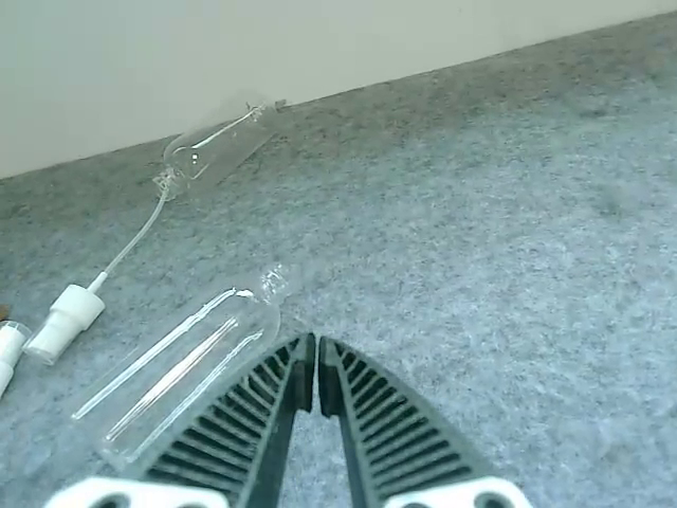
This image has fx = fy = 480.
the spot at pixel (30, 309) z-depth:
29.3 cm.
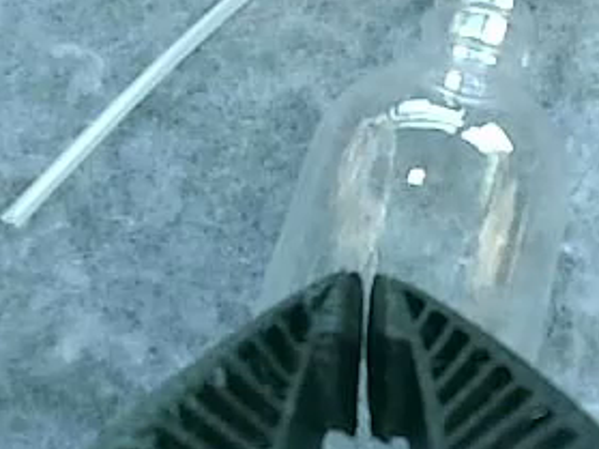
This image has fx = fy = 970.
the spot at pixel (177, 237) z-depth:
17.3 cm.
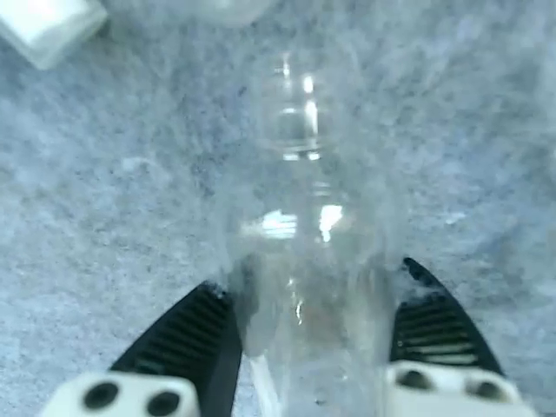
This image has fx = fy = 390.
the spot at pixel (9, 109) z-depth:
10.4 cm.
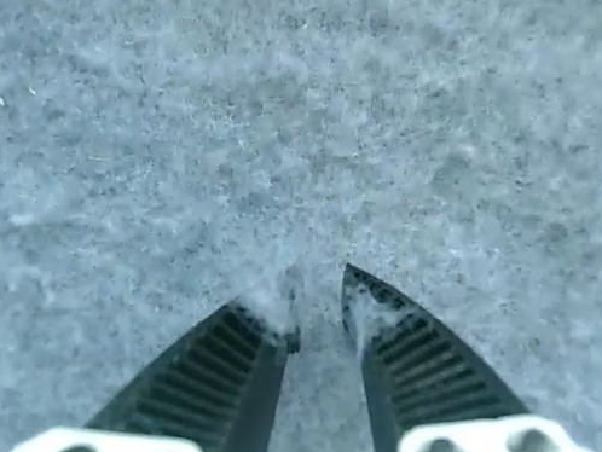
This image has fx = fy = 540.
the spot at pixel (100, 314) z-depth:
14.1 cm.
